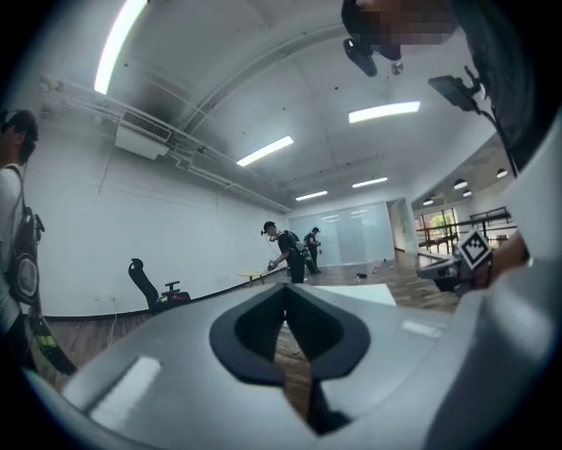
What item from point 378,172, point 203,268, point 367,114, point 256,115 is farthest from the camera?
point 378,172

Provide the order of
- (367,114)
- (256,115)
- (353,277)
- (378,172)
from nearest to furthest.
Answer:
(367,114) → (256,115) → (353,277) → (378,172)

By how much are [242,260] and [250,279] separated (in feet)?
5.254

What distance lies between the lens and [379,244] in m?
4.217

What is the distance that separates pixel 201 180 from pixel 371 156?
4948 mm

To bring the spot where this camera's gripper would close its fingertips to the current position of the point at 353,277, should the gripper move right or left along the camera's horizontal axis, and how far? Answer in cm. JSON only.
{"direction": "right", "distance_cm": 188.4}

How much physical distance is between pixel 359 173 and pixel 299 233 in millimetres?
3437

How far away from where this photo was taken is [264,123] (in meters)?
2.286

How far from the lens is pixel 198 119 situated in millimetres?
1766

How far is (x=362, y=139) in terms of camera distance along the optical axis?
112.59 inches

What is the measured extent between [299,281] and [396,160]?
490.3 centimetres

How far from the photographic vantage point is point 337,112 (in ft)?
6.952

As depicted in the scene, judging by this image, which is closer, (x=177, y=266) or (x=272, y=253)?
(x=177, y=266)

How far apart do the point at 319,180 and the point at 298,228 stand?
2.194 m

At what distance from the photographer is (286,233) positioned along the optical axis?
2.074m

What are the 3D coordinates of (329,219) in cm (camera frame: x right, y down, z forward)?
(193.0, -13.8, 520.0)

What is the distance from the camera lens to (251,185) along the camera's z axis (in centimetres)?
415.8

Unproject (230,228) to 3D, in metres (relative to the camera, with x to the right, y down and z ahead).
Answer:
(-1.341, 0.164, 3.376)

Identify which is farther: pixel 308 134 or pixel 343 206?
pixel 343 206

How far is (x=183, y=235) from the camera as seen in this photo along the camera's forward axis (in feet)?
7.530

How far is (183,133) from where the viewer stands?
149.1 centimetres

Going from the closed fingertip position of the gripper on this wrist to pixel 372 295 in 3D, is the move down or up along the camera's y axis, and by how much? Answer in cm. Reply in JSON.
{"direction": "down", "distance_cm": 39.2}

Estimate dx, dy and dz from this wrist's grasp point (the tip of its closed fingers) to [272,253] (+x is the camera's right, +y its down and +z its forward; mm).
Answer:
(-339, 1079, 4708)

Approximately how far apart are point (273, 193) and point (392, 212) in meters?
5.305

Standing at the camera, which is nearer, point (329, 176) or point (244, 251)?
point (244, 251)

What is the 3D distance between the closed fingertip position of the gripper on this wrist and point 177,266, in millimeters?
2880

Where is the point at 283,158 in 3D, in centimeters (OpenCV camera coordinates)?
(4.2, -180.9, 356.1)
